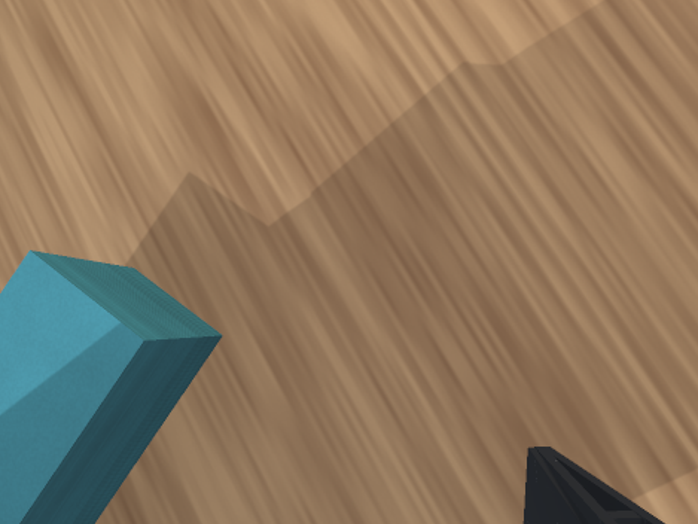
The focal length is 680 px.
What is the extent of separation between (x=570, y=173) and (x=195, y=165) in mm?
117

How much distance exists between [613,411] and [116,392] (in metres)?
0.134

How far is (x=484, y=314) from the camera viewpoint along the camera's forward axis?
0.203 meters

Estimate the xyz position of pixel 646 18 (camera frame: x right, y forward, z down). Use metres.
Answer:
(0.088, 0.204, -0.072)

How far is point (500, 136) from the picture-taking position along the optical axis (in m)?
0.207

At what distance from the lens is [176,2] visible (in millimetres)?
226

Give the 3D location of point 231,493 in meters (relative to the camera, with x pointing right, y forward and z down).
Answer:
(-0.036, 0.209, 0.070)

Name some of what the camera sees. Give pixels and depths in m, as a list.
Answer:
- block [48, 416]: 0.158 m

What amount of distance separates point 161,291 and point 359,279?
2.50 inches

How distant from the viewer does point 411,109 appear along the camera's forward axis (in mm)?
211

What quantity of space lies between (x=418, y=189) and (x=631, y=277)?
65 millimetres

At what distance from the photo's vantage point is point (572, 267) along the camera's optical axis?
0.201m

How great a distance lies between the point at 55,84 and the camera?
229mm

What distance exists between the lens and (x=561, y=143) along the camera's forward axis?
20.4 cm

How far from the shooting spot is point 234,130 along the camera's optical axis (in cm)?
21.9
